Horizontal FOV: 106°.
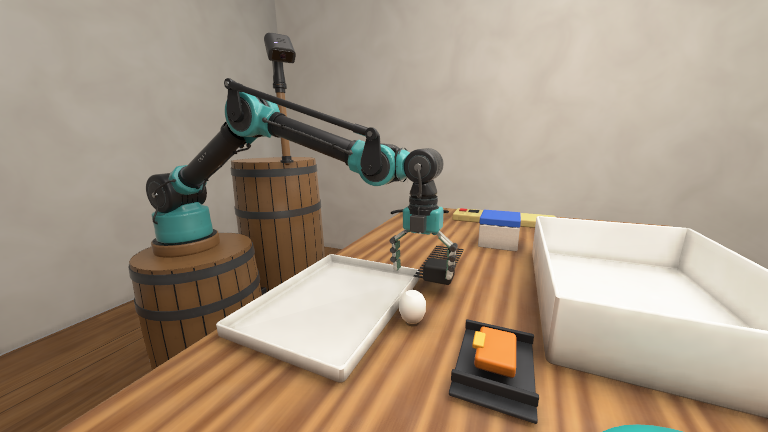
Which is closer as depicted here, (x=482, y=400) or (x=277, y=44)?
(x=482, y=400)

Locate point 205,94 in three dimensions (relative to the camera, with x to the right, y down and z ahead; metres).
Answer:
(-1.524, -1.038, 2.497)

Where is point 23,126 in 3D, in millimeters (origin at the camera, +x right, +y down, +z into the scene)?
(-1967, -488, 1595)

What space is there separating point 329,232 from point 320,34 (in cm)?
183.8

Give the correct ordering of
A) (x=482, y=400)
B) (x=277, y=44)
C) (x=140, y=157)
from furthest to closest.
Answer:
(x=140, y=157) → (x=277, y=44) → (x=482, y=400)

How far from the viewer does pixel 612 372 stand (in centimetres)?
46.5

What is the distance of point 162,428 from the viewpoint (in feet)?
1.317

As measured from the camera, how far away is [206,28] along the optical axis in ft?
8.054

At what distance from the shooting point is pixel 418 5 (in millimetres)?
2208

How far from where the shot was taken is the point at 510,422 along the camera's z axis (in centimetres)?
40.2

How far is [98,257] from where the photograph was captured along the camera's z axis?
193.9cm

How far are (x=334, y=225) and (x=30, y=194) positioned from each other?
202.6cm

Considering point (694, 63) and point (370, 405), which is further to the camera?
point (694, 63)

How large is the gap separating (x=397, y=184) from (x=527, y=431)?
2306mm

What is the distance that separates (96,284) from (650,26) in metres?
3.833

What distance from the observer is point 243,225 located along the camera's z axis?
1243mm

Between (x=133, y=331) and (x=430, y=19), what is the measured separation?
2895 millimetres

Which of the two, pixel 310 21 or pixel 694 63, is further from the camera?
pixel 310 21

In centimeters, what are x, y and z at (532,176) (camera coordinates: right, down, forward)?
(110.3, -29.3, 217.1)

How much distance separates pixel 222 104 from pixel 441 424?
3017 millimetres

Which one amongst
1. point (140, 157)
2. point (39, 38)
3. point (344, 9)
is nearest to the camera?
point (39, 38)

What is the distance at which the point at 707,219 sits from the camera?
1.833 m

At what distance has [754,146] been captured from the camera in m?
1.676
